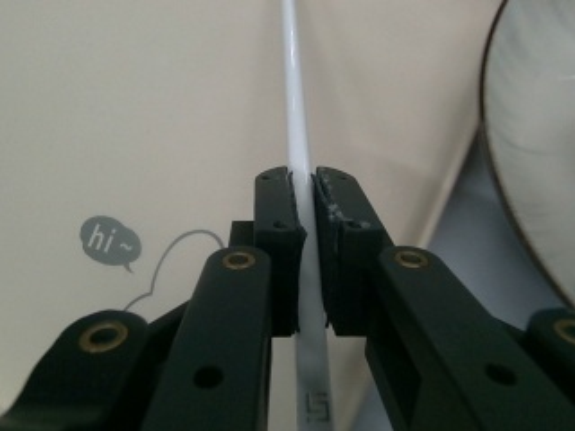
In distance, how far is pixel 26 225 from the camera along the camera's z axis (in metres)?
0.171

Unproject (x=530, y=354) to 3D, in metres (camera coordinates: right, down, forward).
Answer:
(0.038, 0.022, 0.061)

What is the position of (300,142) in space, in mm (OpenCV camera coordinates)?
(4, -23, 123)

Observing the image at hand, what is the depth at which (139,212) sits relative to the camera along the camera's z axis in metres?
0.158

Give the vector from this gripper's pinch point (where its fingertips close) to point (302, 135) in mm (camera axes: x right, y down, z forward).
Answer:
(-2, -32, 13)

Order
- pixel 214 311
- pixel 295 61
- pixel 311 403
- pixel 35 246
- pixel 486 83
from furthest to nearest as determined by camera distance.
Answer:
pixel 35 246 > pixel 295 61 > pixel 486 83 > pixel 311 403 > pixel 214 311

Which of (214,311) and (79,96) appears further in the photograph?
(79,96)

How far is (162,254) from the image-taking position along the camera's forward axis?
15.0 centimetres

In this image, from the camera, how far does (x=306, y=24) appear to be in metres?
0.164

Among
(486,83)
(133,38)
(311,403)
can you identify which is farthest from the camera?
(133,38)

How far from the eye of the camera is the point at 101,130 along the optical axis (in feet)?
0.575

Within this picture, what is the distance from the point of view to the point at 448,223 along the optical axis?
0.427 ft

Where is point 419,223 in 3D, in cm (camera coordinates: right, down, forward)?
(4.3, 0.3, 12.7)

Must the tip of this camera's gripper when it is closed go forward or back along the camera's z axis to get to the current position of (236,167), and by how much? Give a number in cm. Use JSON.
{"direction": "forward", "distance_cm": 4.0}

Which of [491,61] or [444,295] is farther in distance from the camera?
[491,61]

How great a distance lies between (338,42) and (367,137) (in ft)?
0.147

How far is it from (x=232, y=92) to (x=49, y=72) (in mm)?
106

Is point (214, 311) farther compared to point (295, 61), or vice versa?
point (295, 61)

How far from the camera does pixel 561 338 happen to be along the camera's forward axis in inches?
2.32

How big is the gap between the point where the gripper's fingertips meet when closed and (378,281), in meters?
0.038

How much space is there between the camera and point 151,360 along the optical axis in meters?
0.062

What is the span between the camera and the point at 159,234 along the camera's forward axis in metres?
0.153

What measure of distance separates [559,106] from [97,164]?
176 millimetres

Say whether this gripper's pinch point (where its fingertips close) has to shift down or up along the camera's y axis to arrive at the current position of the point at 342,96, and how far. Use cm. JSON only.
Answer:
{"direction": "up", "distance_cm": 5.2}

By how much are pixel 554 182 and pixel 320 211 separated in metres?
0.073

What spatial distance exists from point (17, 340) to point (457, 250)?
17.2 centimetres

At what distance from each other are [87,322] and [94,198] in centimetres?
11.8
